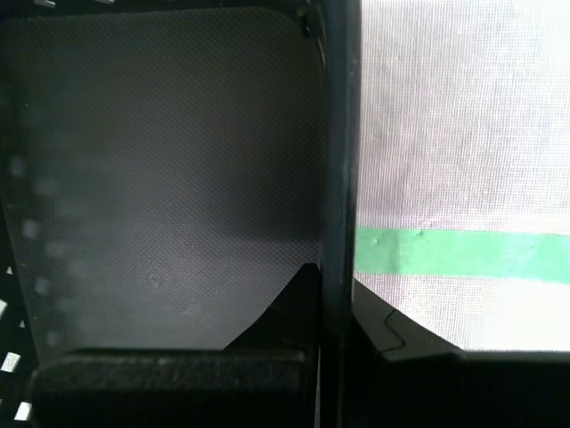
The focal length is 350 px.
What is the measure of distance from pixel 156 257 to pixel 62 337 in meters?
0.065

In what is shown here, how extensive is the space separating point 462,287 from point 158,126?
14.0 centimetres

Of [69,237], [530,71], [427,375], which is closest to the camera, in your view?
[427,375]

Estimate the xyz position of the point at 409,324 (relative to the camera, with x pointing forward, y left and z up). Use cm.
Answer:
(6.7, -2.3, -2.1)

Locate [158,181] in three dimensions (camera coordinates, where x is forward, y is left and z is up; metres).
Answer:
(0.142, 0.055, 0.014)

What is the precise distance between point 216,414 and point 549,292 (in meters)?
0.151

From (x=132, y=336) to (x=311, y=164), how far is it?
4.45 inches

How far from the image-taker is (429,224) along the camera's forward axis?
138mm

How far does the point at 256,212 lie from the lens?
14.0 cm

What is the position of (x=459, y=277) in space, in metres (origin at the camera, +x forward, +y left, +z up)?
(0.140, -0.068, -0.025)

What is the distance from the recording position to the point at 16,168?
14.8cm

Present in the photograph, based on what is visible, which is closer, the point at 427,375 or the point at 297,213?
the point at 427,375

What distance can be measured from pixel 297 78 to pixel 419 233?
3.05 inches

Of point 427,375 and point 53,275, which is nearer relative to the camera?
point 427,375

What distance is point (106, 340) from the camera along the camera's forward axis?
15.9cm

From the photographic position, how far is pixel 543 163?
0.425 ft

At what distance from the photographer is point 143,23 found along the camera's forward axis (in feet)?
0.429

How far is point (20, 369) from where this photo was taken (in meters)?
0.156

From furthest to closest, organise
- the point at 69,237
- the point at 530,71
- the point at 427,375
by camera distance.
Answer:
1. the point at 69,237
2. the point at 530,71
3. the point at 427,375

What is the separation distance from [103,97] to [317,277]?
0.115 m

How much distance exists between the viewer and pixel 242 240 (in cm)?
14.3

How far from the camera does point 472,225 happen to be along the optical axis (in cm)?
13.6
